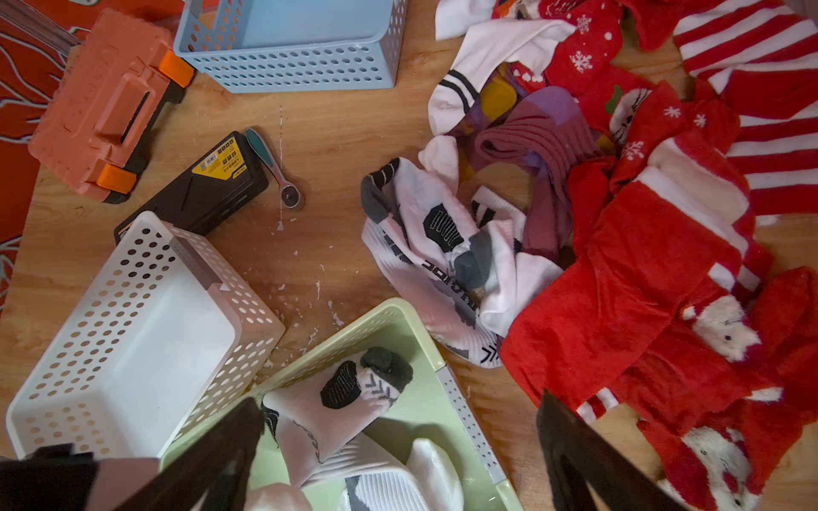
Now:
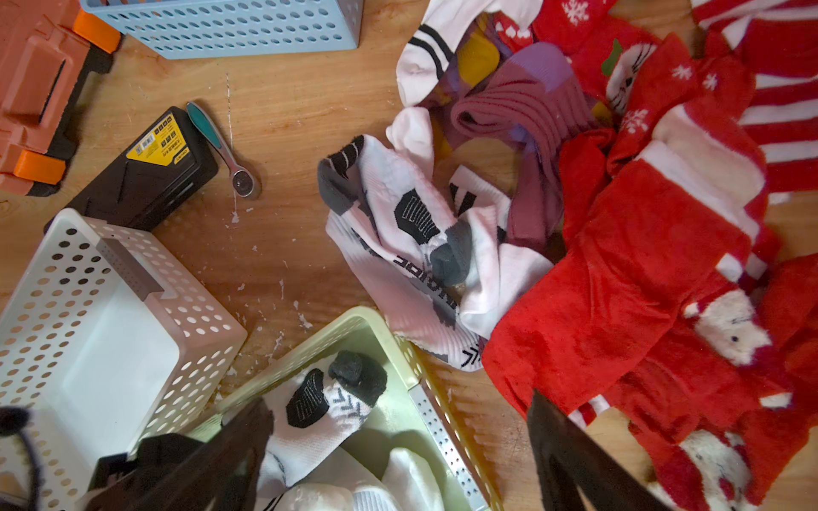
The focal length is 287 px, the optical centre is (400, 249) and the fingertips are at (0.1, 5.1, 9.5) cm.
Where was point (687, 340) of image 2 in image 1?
[684, 336]
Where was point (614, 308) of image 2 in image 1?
[618, 307]
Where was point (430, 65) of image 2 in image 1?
[458, 102]
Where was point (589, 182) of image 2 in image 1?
[594, 200]
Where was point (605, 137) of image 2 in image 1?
[607, 163]
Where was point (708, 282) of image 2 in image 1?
[703, 287]
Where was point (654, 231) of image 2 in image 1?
[652, 242]
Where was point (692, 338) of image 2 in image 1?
[689, 335]
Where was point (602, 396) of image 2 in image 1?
[610, 390]
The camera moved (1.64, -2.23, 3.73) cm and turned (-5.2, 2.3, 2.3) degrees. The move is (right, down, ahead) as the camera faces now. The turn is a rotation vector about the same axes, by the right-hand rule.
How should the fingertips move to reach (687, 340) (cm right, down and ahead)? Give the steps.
Same point in image 1: (684, 336)
Lens distortion: small
Without the rotation = (684, 336) rotated by (5.2, -2.3, -2.3) degrees = (659, 295)
Parallax in y = 295 - 340 = -45 px
Pixels from centre = 295 - 249 = 46 px
Depth = (focal length · move down - pixels from centre · move ahead) / parallax = (287 · (-2.23) - 46 · 3.73) / (-45) = (-640.01 - 171.58) / (-45) = -811.59 / (-45) = 18.0 cm
Right of the camera ≈ 18.1 cm
Down from the camera ≈ 5.4 cm
From the fingertips = (right, down, depth) - fingertips = (18.1, 5.4, 18.0) - (0.1, 5.1, 9.5) = (18.0, 0.3, 8.5) cm
Between the fingers? no
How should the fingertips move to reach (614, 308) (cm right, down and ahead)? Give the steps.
Same point in image 1: (618, 307)
Lens distortion: small
Without the rotation = (618, 307) rotated by (5.2, -2.3, -2.3) degrees = (599, 271)
Parallax in y = 271 - 308 = -37 px
Pixels from centre = 271 - 249 = 22 px
Depth = (focal length · move down - pixels from centre · move ahead) / parallax = (287 · (-2.23) - 22 · 3.73) / (-37) = (-640.01 - 82.06) / (-37) = -722.07 / (-37) = 19.5 cm
Right of the camera ≈ 14.6 cm
Down from the camera ≈ 3.8 cm
From the fingertips = (right, down, depth) - fingertips = (14.6, 3.8, 19.5) - (0.1, 5.1, 9.5) = (14.5, -1.3, 10.0) cm
Between the fingers? no
